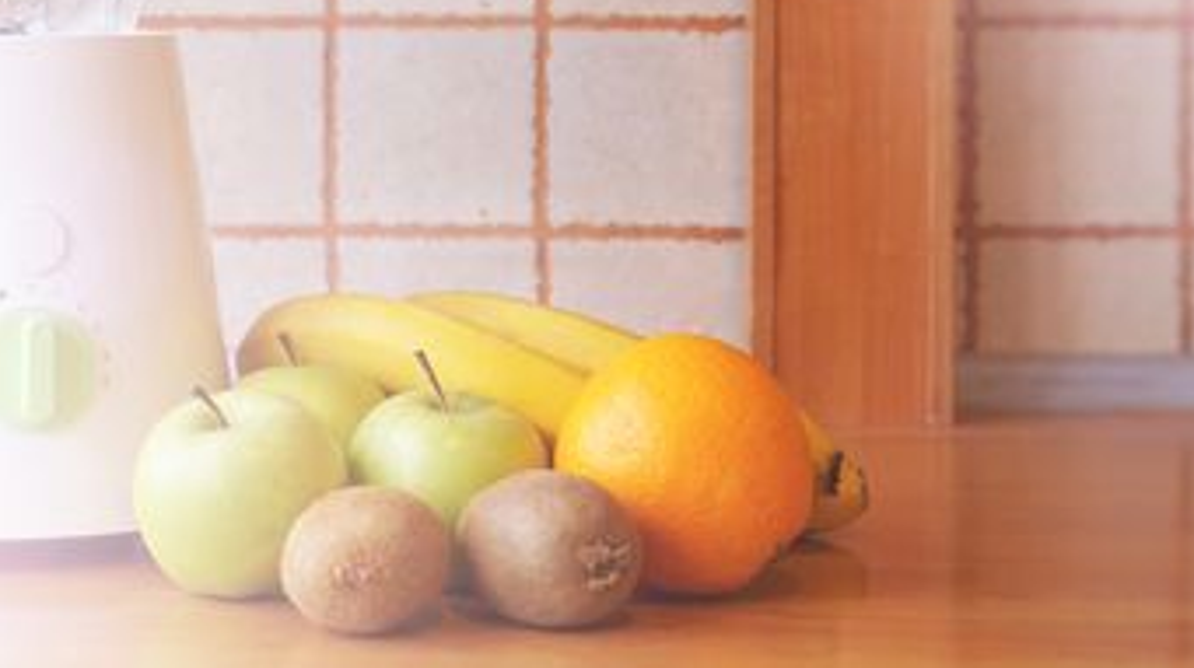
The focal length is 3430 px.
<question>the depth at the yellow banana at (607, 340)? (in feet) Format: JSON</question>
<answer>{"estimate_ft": 4.3}</answer>
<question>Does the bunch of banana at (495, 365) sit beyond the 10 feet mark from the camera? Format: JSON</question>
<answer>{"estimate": false}</answer>
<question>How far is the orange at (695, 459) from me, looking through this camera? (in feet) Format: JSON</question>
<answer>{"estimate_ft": 3.8}</answer>
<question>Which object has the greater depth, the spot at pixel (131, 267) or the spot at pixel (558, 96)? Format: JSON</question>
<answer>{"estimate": "spot at pixel (558, 96)"}</answer>
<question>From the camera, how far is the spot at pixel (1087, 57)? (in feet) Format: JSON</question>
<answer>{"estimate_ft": 4.8}</answer>
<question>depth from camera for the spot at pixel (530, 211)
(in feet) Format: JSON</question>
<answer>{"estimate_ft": 4.9}</answer>
